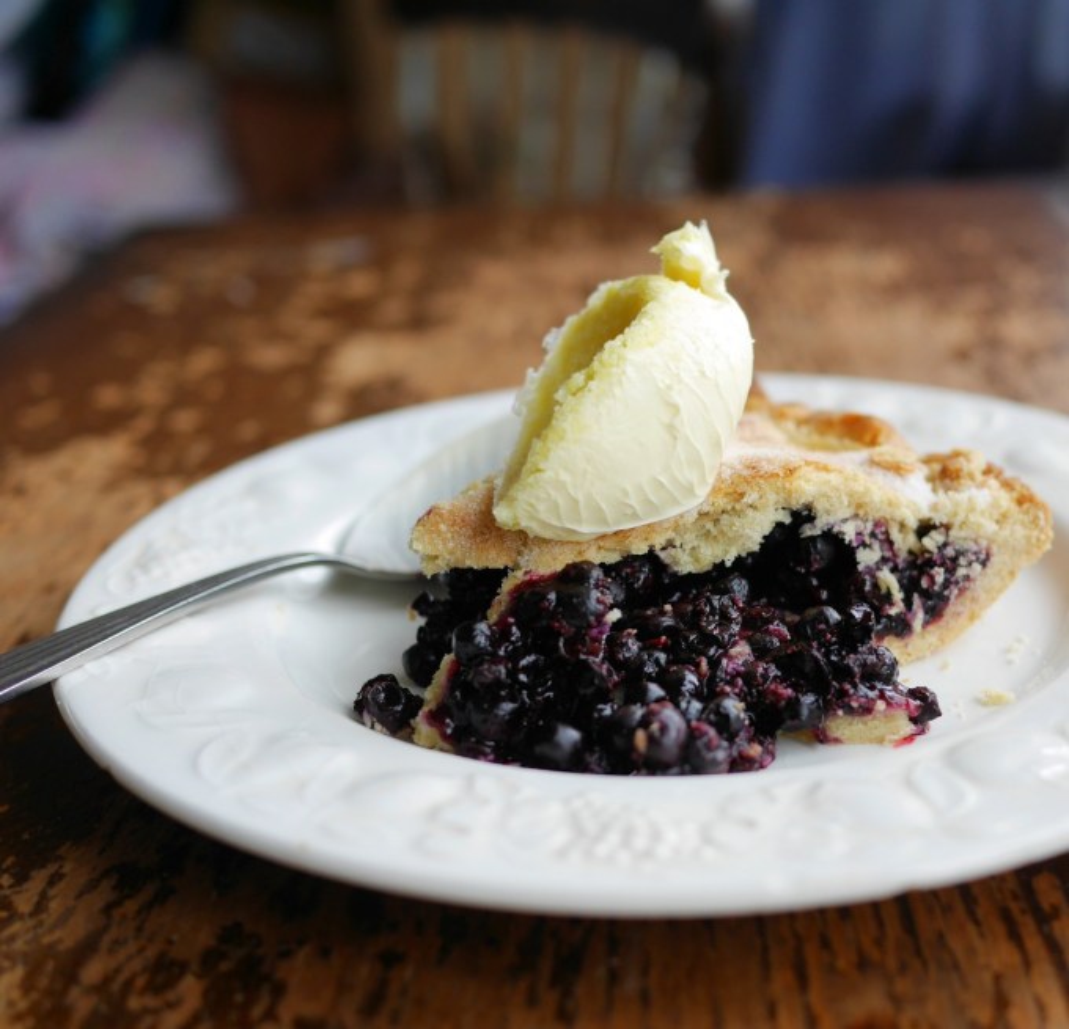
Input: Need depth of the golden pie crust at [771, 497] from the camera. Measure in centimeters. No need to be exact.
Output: 35
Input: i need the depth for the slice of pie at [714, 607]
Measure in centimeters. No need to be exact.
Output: 34
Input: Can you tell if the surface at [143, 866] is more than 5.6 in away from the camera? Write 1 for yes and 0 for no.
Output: 1
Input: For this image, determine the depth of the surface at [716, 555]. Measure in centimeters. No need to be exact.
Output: 35
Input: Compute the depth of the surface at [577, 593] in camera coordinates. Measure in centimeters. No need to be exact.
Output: 33
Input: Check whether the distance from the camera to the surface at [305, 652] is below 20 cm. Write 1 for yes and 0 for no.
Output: 0
